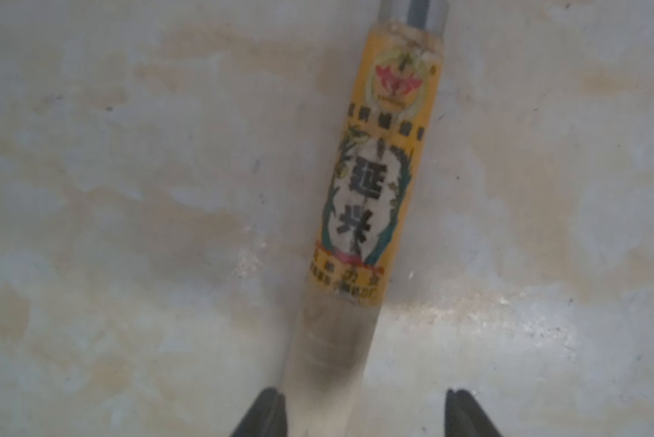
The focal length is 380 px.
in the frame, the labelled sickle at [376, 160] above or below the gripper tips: above
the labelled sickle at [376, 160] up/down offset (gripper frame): up: 2.0 inches
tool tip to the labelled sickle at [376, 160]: 2.2 inches
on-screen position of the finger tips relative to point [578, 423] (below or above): above
